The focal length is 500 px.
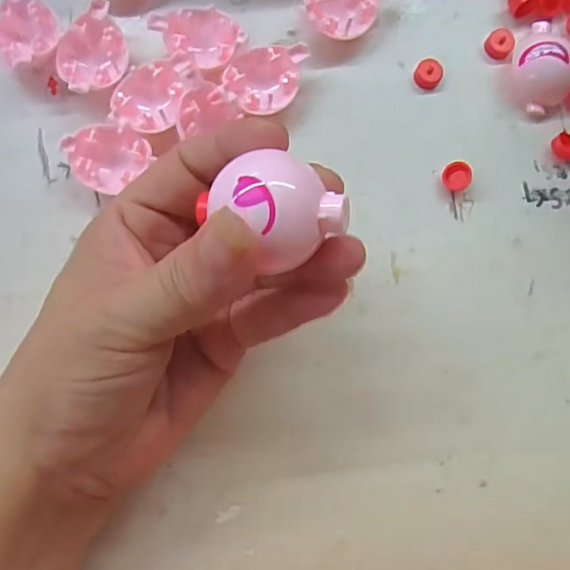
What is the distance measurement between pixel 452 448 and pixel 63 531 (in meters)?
0.154

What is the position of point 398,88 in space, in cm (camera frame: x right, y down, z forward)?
(5.2, -9.0, 22.8)

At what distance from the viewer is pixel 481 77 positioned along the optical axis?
0.228 metres

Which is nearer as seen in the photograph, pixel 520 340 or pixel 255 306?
pixel 255 306

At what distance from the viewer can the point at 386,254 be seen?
22.1 cm

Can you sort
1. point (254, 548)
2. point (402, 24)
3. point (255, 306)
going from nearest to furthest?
point (255, 306) → point (254, 548) → point (402, 24)

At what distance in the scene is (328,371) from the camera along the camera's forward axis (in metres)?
0.217

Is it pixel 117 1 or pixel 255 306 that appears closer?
pixel 255 306

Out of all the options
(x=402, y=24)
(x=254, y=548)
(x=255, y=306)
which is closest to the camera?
(x=255, y=306)

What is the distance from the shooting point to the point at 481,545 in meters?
0.211

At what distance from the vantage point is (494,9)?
229 mm

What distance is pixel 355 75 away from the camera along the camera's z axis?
22.8cm

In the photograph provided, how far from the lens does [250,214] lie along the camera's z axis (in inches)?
4.96

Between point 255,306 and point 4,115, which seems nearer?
point 255,306

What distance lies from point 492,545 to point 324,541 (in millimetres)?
71

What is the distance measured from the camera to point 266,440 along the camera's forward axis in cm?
21.2

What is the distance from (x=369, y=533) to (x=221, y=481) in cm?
6.6

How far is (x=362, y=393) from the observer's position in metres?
0.216

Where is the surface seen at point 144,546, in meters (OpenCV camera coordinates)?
(-0.059, 0.110, 0.209)

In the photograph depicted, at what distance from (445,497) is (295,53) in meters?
0.200

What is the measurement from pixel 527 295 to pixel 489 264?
0.070 ft

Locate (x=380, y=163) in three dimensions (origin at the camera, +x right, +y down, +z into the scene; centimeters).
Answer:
(4.3, -5.5, 22.4)

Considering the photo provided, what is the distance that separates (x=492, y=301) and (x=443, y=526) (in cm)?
9.9
